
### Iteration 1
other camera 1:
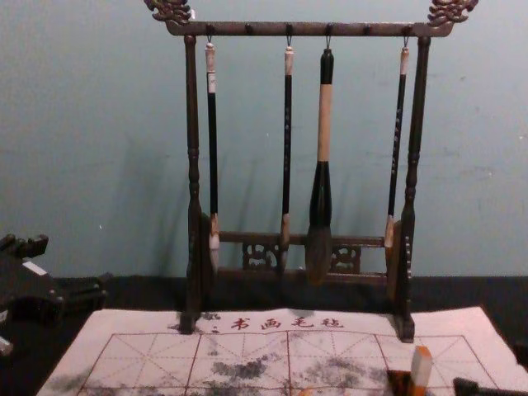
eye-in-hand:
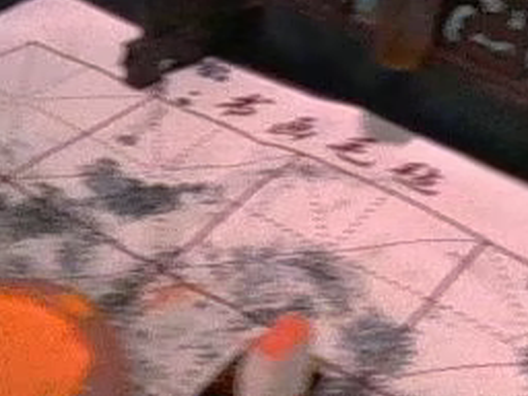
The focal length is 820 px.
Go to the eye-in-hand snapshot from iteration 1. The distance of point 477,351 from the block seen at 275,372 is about 12.4 cm.

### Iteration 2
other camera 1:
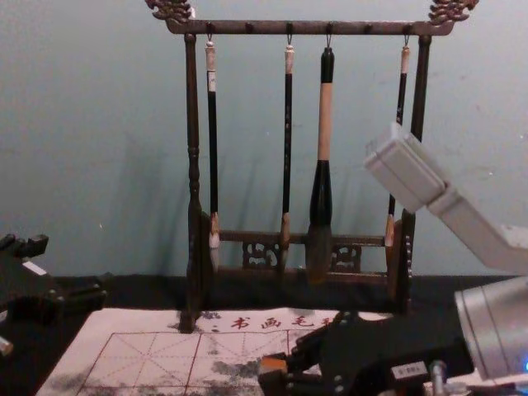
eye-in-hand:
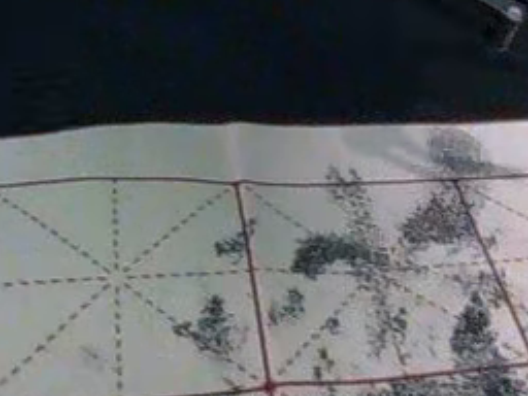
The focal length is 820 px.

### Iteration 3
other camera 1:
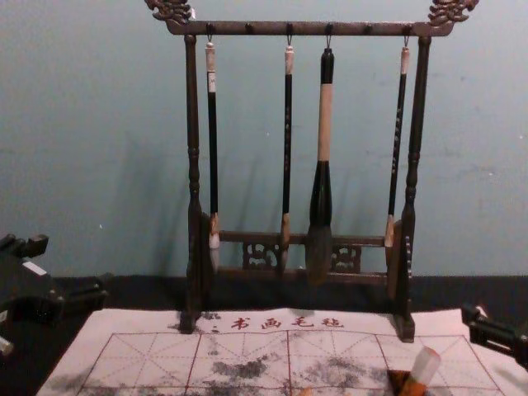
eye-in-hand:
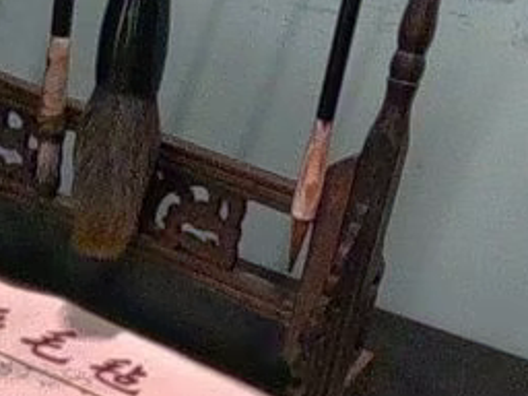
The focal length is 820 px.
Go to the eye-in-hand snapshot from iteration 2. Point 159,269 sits 30.8 cm from the camera.
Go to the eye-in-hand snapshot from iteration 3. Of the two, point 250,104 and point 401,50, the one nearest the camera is point 401,50.
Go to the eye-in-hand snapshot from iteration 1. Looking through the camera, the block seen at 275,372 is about 20.1 cm away.
